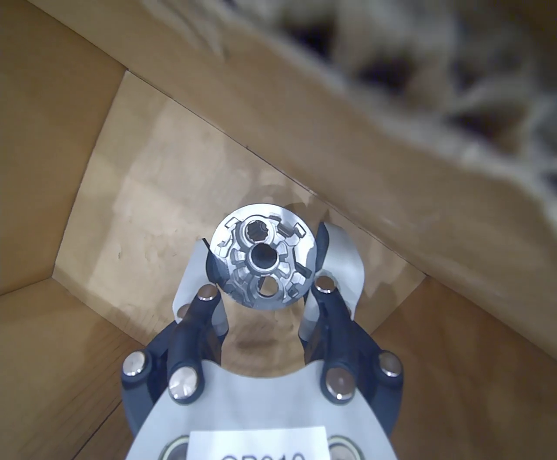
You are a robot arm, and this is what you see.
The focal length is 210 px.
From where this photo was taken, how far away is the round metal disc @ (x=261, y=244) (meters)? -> 0.109 m
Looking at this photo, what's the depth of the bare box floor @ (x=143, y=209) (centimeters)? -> 18.0 cm
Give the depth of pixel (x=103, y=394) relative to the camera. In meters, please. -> 0.156 m
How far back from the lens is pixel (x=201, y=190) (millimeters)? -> 171 mm
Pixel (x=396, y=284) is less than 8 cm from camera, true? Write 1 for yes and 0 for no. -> 0
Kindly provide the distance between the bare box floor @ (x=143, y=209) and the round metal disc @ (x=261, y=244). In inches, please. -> 5.1 in
